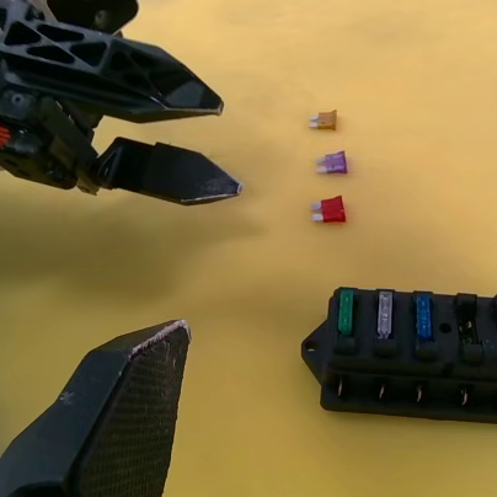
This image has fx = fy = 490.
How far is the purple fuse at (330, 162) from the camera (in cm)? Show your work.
Actual size ~ 1.9 cm
Opposite edges: (316, 162), (347, 162)
Size in pixels = 347 - 316 = 31 px
Distance from the camera = focal length * actual size / size in pixels = 490 * 1.9 / 31 = 30.0 cm
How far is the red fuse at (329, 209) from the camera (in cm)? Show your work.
Actual size ~ 1.7 cm
Opposite edges: (313, 212), (343, 208)
Size in pixels = sqrt((343 - 313)**2 + (212 - 208)**2) = 30 px
Distance from the camera = focal length * actual size / size in pixels = 490 * 1.7 / 30 = 27.8 cm
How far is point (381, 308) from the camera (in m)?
0.20
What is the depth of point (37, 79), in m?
0.19
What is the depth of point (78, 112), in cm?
21.5
